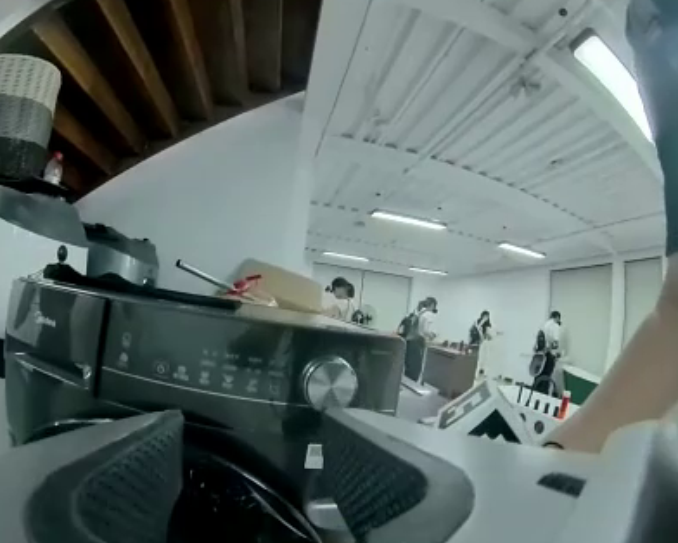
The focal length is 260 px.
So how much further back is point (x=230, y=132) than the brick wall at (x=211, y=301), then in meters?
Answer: Not in view.
Where in the image do you see a control knob, and how far from the camera (in meters)?
Answer: (x=329, y=383), 0.29 m
